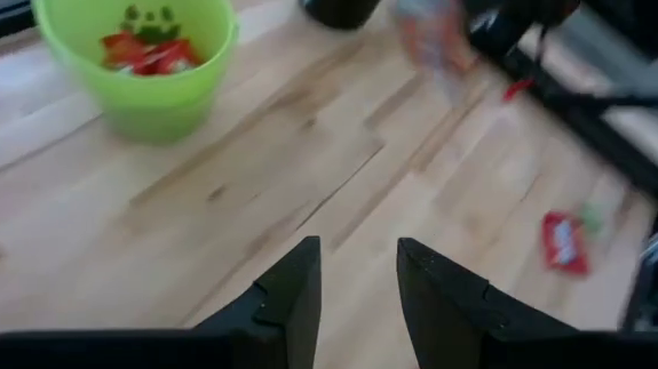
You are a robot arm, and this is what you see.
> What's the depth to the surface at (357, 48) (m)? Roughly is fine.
0.53
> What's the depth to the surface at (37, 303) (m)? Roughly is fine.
0.29
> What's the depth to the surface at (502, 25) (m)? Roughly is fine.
0.57
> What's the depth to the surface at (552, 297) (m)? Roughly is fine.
0.44
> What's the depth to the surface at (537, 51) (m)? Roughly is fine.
0.62
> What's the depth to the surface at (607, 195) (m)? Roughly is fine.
0.55
